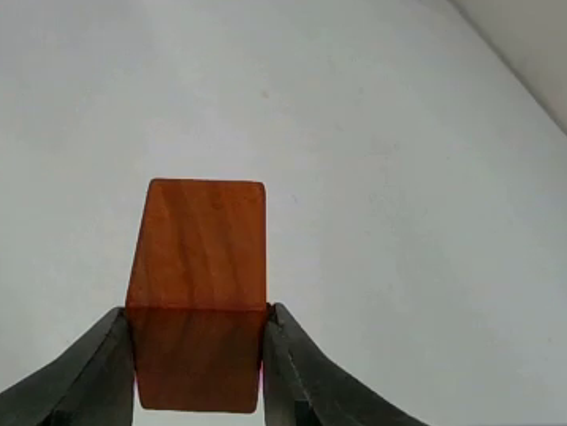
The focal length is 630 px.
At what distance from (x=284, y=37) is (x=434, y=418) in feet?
1.279

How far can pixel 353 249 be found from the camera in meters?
0.503

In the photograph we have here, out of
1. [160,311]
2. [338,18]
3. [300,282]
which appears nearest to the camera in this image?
[160,311]

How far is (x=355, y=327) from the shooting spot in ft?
1.526

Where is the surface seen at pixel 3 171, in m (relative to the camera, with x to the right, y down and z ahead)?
(-0.233, -0.035, 0.503)

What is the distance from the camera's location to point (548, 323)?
0.487 m

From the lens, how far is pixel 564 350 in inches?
18.74

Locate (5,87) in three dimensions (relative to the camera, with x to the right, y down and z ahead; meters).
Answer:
(-0.255, -0.115, 0.556)

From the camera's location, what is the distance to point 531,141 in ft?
1.949

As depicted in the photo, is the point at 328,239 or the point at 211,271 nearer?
the point at 211,271

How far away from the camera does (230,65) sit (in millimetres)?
605

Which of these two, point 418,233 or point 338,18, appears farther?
point 338,18

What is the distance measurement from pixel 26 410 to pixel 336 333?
0.389m

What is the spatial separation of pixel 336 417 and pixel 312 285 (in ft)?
1.308

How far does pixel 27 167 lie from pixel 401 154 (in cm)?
32.2

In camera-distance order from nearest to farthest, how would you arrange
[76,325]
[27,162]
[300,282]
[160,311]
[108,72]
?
[160,311] → [76,325] → [300,282] → [27,162] → [108,72]

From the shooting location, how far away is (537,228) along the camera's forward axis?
1.764 feet

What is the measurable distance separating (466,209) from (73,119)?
347mm

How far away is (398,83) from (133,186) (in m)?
0.275

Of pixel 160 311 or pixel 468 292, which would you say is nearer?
pixel 160 311

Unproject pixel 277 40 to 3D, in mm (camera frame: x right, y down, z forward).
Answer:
(-7, -172, 633)

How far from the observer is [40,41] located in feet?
1.949

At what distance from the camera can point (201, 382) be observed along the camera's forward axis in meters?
0.151
